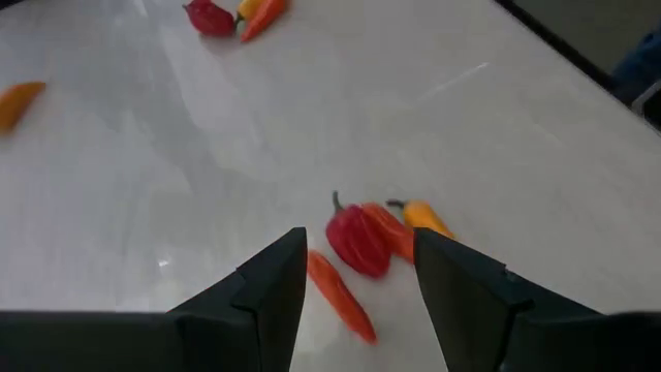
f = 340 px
Looking at the slim orange-red pepper at x=341, y=295 and the spot at pixel x=135, y=187, the camera sits closer to the slim orange-red pepper at x=341, y=295.
Looking through the camera, the orange pepper at x=422, y=216 is about 7 inches away.
Comparing the spot at pixel x=505, y=227 and the spot at pixel x=460, y=33, the smaller distance from the camera belongs to the spot at pixel x=505, y=227.
The segment joining the slim orange-red pepper at x=341, y=295 and the orange pepper at x=422, y=216 has a length of 2 inches.
From the spot at pixel x=505, y=227 to the spot at pixel x=86, y=185 it is 11 inches.
Measured from the camera, the closer of the spot at pixel x=614, y=133 and the spot at pixel x=86, y=185 is the spot at pixel x=614, y=133.
The spot at pixel x=135, y=187 lies at a distance from the spot at pixel x=460, y=33 of about 10 inches.
